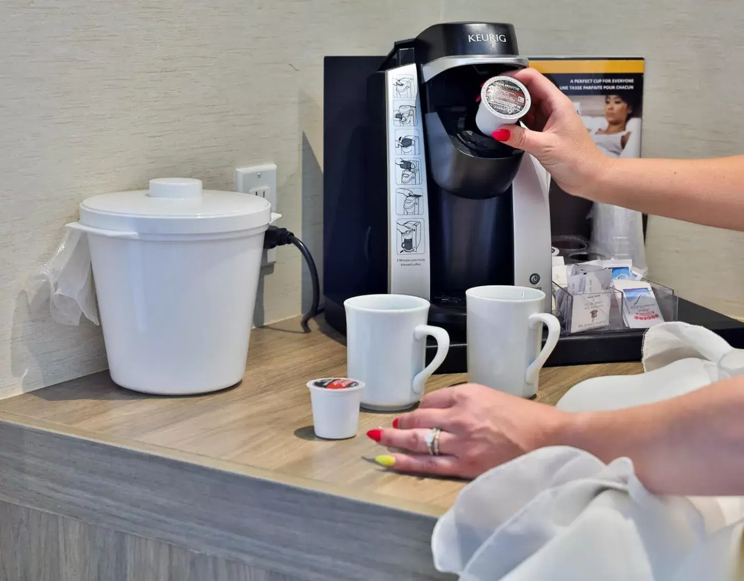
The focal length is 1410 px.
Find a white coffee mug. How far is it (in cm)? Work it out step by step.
Pixel: (390, 348)
Endpoints: (385, 294), (397, 409)
Apparent span = sqrt((397 - 385)^2 + (409 - 294)^2) = 116 px
Actual span: about 10.4 cm
Depth = focal length * actual span / apparent span = 1410 * 10.4 / 116 = 126.4 cm
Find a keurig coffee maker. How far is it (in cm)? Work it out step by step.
Pixel: (428, 178)
Endpoints: (419, 35), (449, 368)
Apparent span = sqrt((449 - 419)^2 + (368 - 35)^2) = 334 px
Actual span: about 33.6 cm
Depth = focal length * actual span / apparent span = 1410 * 33.6 / 334 = 141.8 cm
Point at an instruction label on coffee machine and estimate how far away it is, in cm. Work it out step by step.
Pixel: (405, 185)
Endpoints: (401, 67), (410, 292)
Apparent span = sqrt((410 - 401)^2 + (292 - 67)^2) = 225 px
Actual span: about 22.4 cm
Depth = focal length * actual span / apparent span = 1410 * 22.4 / 225 = 140.4 cm
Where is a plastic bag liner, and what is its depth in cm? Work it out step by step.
Pixel: (65, 283)
Endpoints: (59, 322), (74, 230)
Apparent span = sqrt((74 - 59)^2 + (322 - 230)^2) = 93 px
Actual span: about 8.6 cm
Depth = focal length * actual span / apparent span = 1410 * 8.6 / 93 = 130.4 cm
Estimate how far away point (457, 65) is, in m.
1.350
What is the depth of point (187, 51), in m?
1.421
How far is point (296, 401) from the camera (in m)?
1.314
